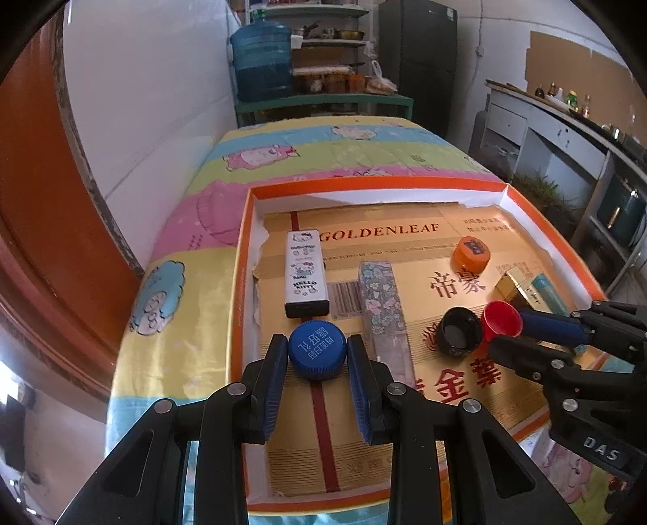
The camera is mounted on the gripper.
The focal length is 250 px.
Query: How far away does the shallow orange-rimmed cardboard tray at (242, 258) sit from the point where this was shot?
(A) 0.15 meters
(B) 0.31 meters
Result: (A) 0.15 meters
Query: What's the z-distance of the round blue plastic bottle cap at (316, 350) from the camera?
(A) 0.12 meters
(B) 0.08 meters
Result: (A) 0.12 meters
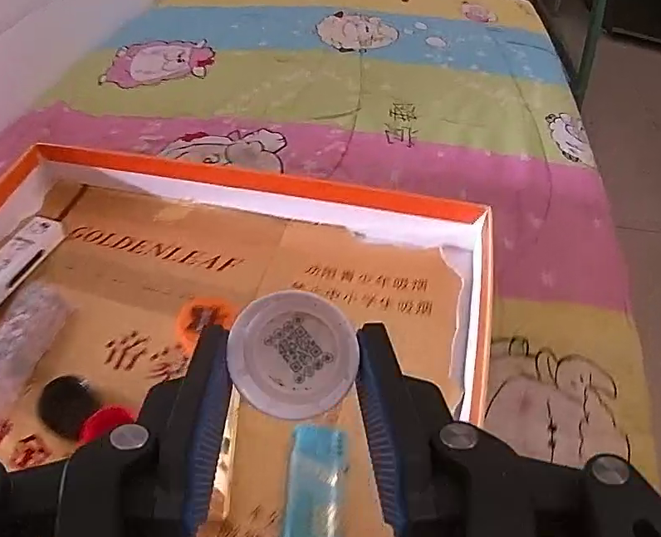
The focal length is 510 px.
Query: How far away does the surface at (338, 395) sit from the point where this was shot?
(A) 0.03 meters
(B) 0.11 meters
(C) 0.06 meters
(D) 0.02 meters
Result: (B) 0.11 meters
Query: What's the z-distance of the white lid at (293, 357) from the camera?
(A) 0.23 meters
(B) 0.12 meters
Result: (B) 0.12 meters
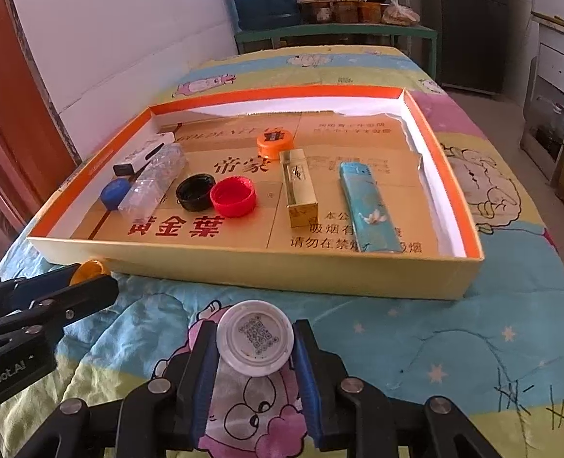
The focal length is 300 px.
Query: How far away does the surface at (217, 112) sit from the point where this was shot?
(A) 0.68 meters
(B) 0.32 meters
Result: (B) 0.32 meters
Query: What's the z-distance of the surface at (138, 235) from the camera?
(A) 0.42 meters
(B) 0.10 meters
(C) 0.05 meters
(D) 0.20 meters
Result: (D) 0.20 meters
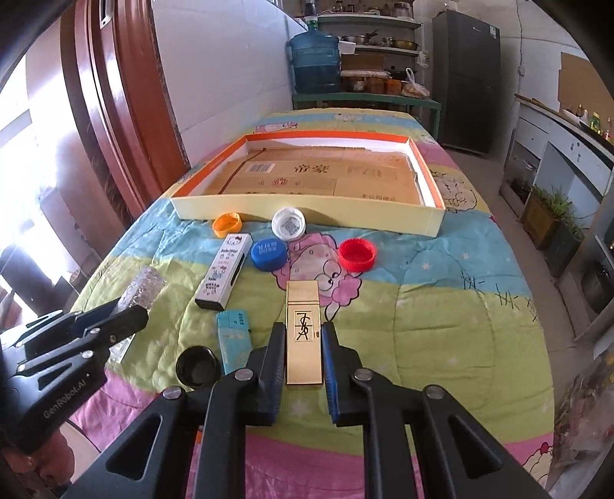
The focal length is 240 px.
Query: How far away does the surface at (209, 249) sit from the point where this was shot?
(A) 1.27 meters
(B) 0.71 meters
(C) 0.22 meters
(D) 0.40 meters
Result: (C) 0.22 meters
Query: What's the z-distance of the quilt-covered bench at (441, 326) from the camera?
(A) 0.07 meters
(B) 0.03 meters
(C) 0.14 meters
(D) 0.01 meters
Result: (C) 0.14 meters
